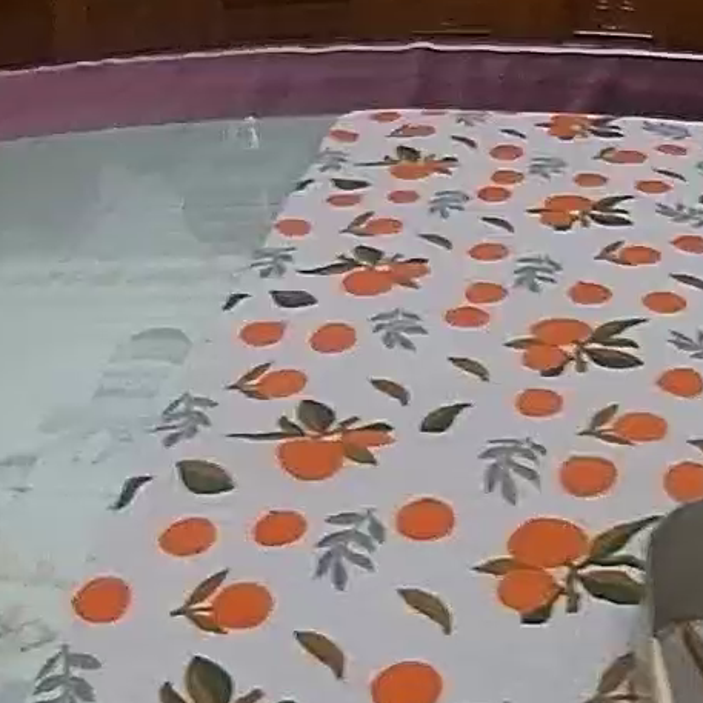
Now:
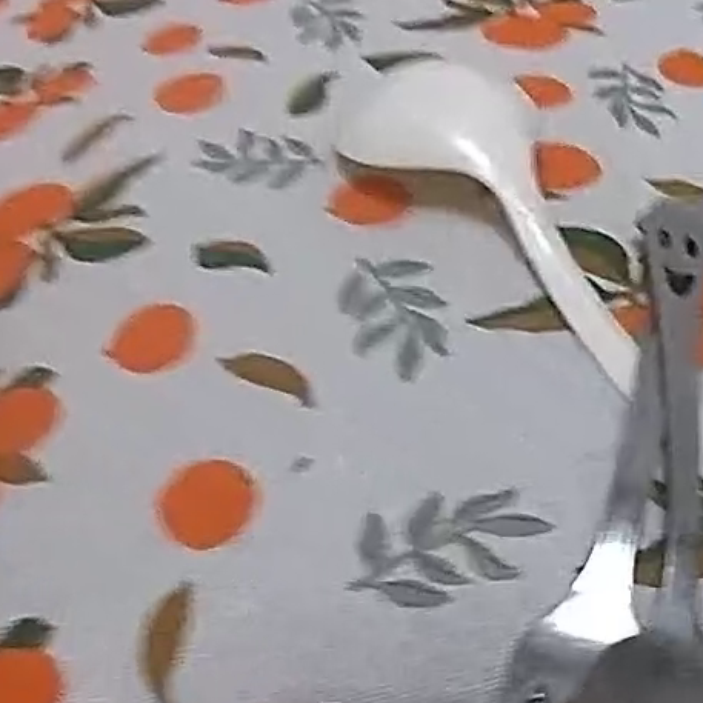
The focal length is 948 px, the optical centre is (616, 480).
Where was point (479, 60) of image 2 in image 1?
out of view
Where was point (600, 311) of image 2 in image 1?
out of view
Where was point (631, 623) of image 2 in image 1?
out of view
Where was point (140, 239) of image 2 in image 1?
out of view
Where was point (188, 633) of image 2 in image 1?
out of view
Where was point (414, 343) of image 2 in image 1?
out of view
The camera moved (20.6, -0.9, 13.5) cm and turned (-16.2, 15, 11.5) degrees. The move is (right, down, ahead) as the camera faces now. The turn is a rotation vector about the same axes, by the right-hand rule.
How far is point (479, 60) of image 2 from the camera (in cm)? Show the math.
Same point in image 1: out of view, so can't triangulate
Estimated depth ≈ 27.2 cm
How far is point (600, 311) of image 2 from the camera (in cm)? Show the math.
Same point in image 1: out of view, so can't triangulate
Estimated depth ≈ 21.3 cm
